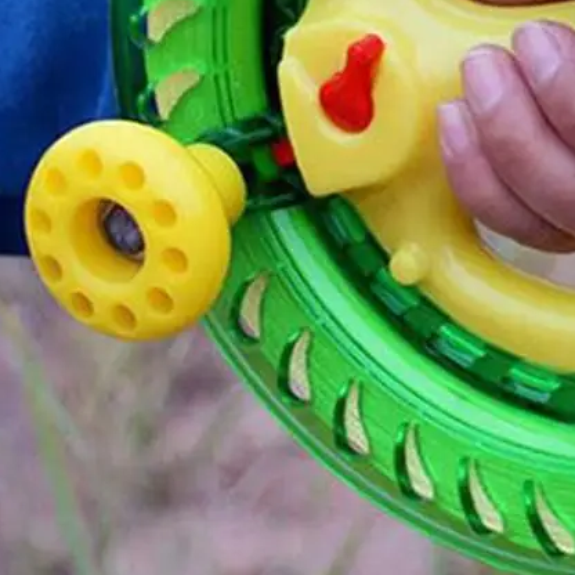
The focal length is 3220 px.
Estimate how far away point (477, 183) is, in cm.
68.7
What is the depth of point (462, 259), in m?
0.703
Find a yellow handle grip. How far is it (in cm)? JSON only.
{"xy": [440, 28], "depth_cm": 69.3}
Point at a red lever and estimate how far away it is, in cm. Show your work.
Position in the image: (354, 86)
Edges: (340, 129), (371, 35)
Size in pixels = √((371 - 340)² + (129 - 35)²) = 99 px
Actual size ≈ 2.1 cm
Depth = focal length · actual size / size in pixels = 3220 · 2.1 / 99 = 68.3 cm
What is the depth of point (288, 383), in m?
0.704
